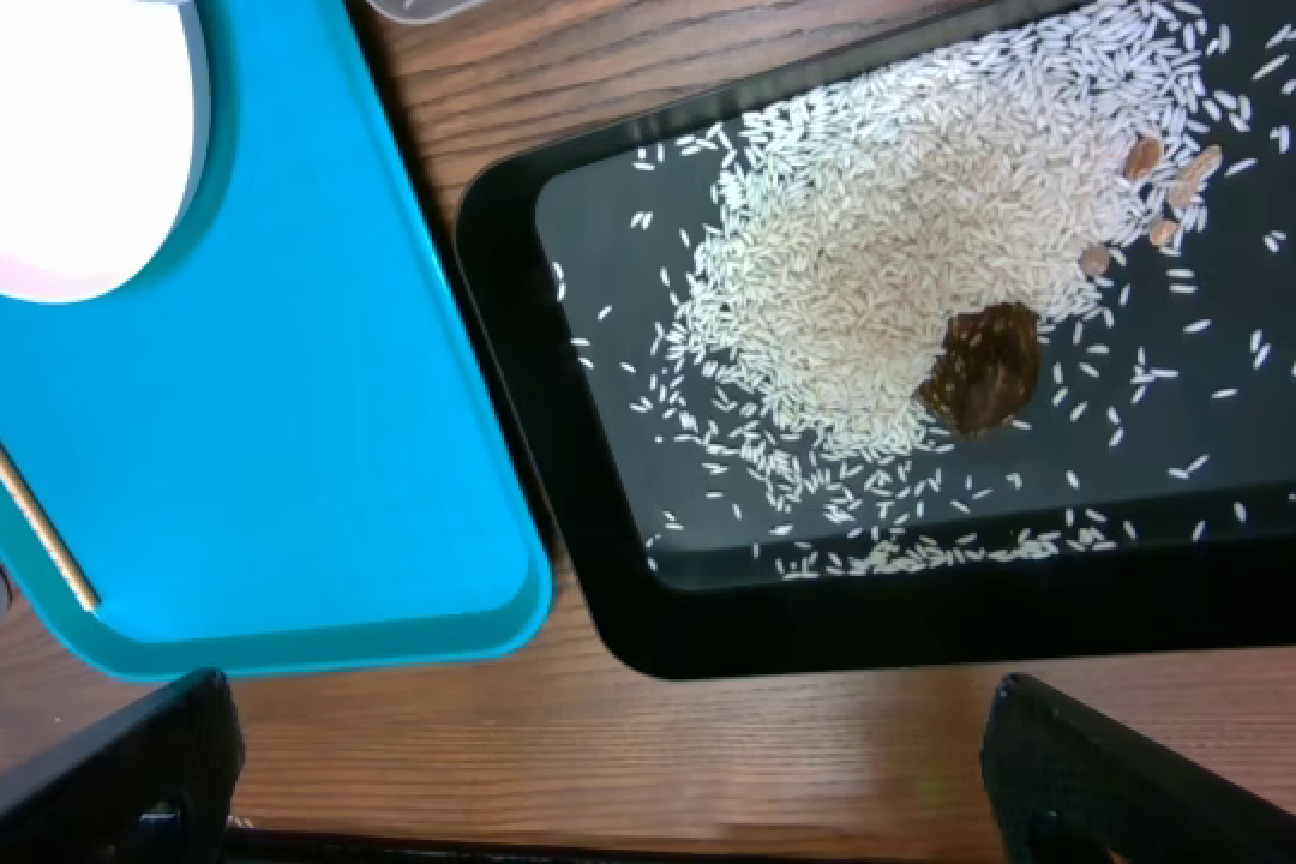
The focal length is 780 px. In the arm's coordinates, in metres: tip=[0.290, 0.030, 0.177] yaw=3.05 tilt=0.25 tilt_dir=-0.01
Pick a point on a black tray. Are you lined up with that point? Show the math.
Black tray: at (1273, 586)
Going straight down, the gripper lands at: (747, 302)
Gap right in the image: about 0.166 m
Gap up in the image: about -0.073 m
Image right, in the arm's axes = (cos(yaw), sin(yaw)) = (cos(3.05), sin(3.05)) = (-0.996, 0.091)
Image up, in the arm's axes = (-sin(yaw), cos(yaw)) = (-0.091, -0.996)
Move = gap right * image right + gap up * image up = 0.166 * (-0.996, 0.091) + (-0.073) * (-0.091, -0.996) = (-0.159, 0.088) m
Goal = tip + move = (0.290, 0.030) + (-0.159, 0.088) = (0.131, 0.118) m
Distance to move = sqrt((-0.159)^2 + 0.088^2) = 0.182 m
Lined up (within 0.02 m)? 0.182 >= 0.02, so no
